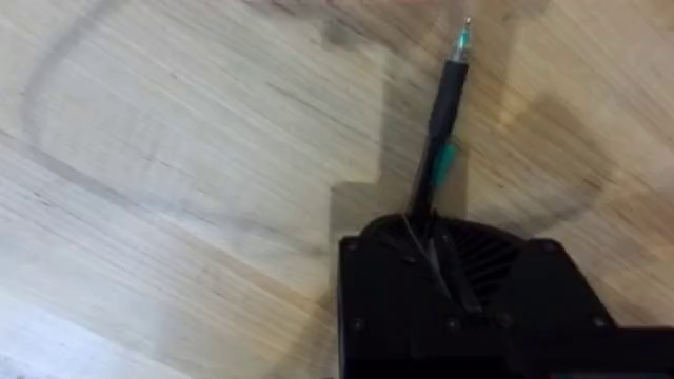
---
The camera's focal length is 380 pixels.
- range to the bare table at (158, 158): 193 mm
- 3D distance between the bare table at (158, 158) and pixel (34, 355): 156 mm
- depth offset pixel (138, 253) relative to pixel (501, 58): 30 mm
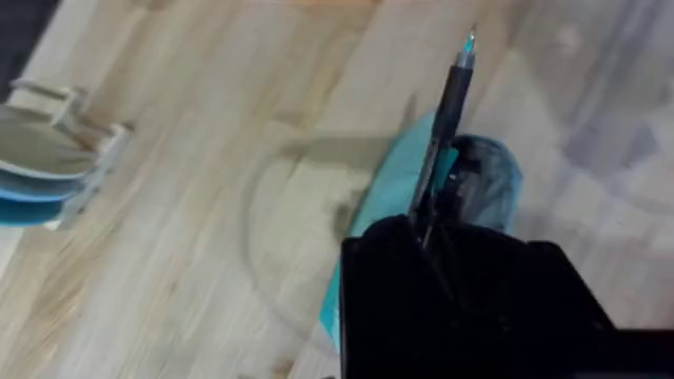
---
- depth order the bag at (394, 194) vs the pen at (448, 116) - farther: the bag
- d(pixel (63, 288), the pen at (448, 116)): 425 mm
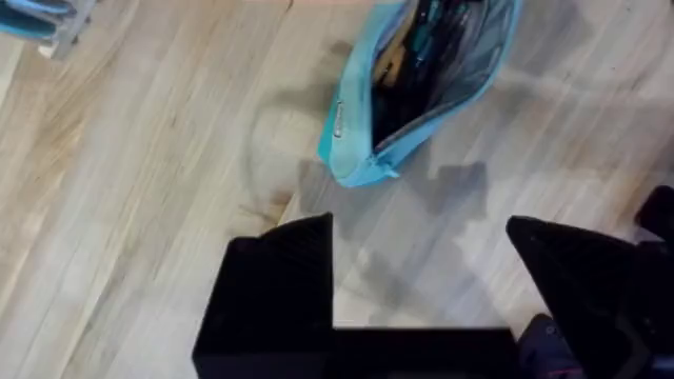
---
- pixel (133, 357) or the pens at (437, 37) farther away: pixel (133, 357)
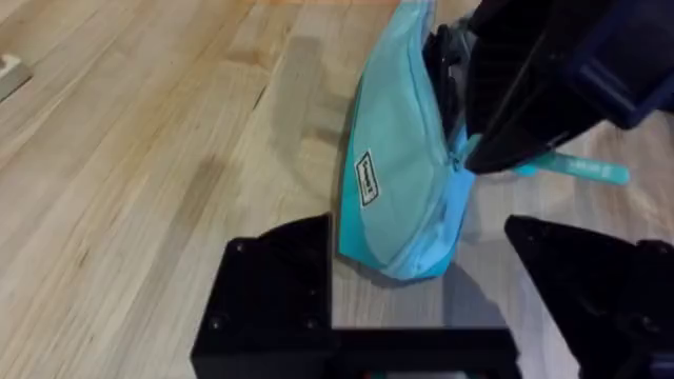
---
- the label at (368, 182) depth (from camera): 237 mm
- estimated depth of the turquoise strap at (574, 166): 155 mm
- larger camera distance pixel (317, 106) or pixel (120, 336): pixel (317, 106)
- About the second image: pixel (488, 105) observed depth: 380 mm
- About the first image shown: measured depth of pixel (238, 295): 224 mm
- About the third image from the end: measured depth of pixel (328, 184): 388 mm
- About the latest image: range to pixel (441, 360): 101 mm
